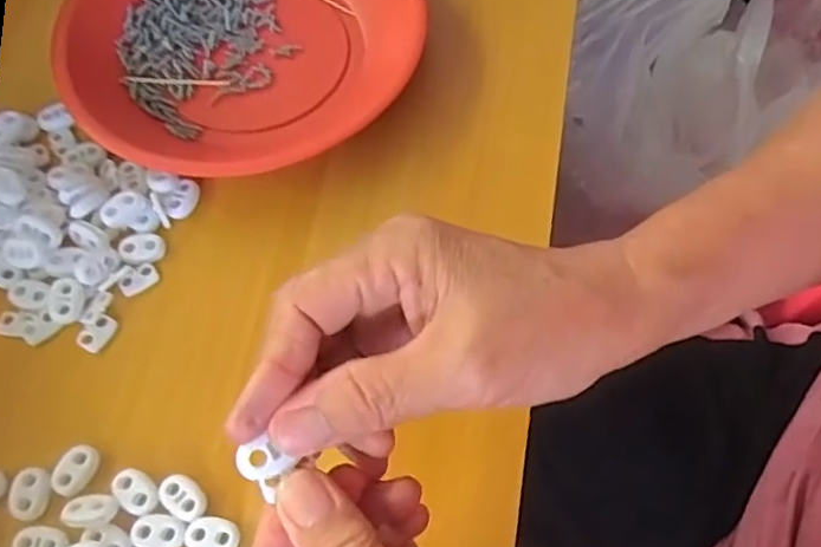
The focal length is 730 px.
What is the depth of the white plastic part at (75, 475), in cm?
31.9
